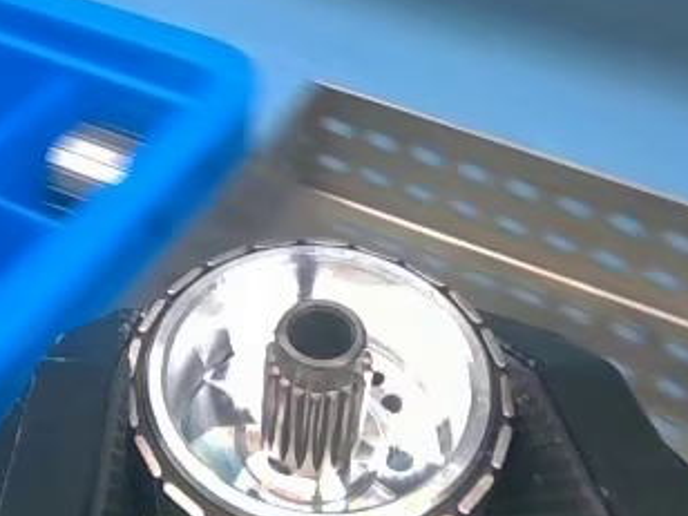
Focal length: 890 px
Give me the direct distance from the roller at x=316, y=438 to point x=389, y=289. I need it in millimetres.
approximately 18 millimetres
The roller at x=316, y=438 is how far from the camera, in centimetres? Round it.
approximately 8 centimetres
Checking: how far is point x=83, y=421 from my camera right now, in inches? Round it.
approximately 3 inches
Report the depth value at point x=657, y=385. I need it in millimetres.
approximately 278 millimetres
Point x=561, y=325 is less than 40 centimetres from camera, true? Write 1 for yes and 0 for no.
1
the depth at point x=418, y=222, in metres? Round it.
approximately 0.31 metres
